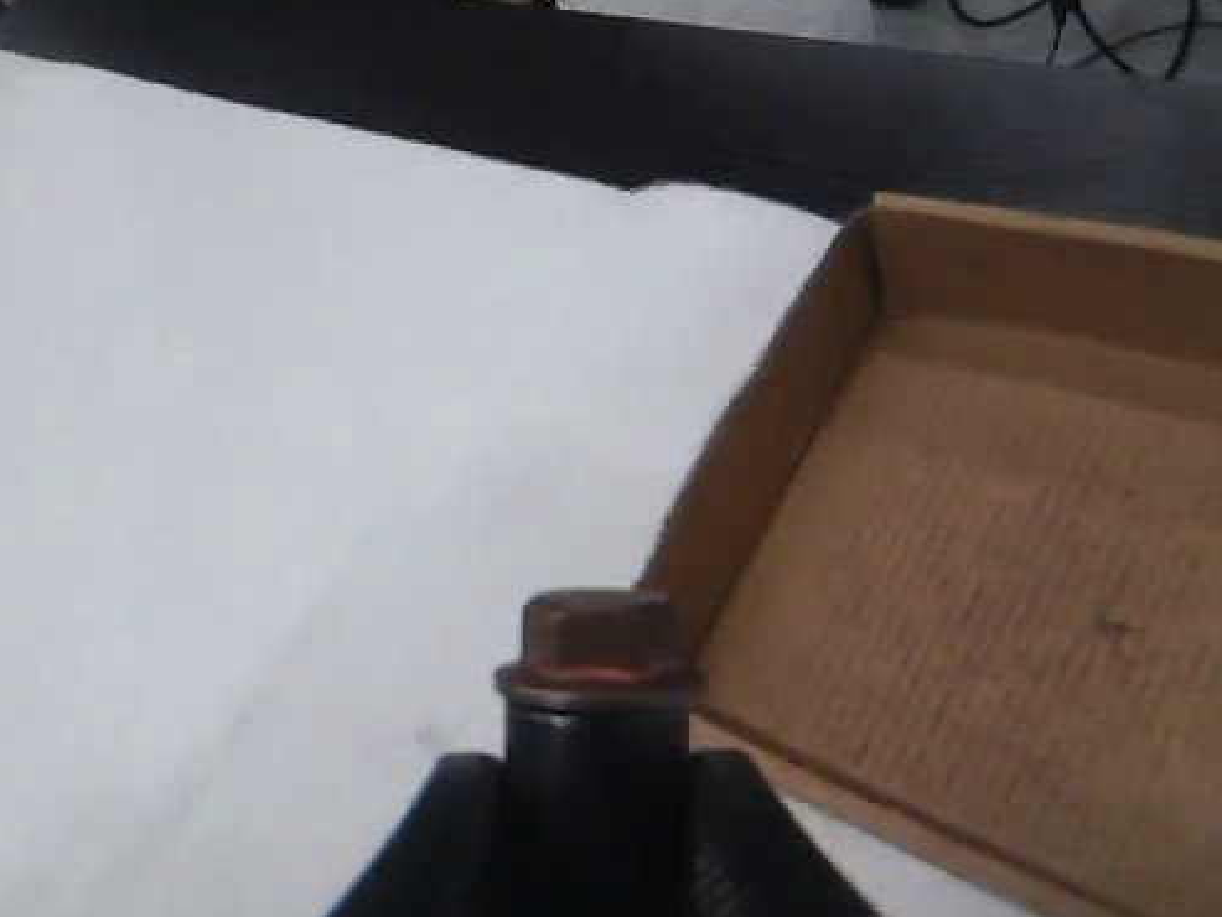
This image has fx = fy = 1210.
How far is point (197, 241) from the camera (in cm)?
42.8
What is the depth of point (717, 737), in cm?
26.7
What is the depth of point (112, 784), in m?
0.339
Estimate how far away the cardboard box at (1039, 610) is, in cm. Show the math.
True size ≈ 14.9 cm
Edge pixels: (993, 889), (1104, 226)
Size in pixels = sqrt((1104 - 993)^2 + (889 - 226)^2) = 672 px
Depth = focal length * true size / size in pixels = 1210 * 14.9 / 672 = 26.8 cm
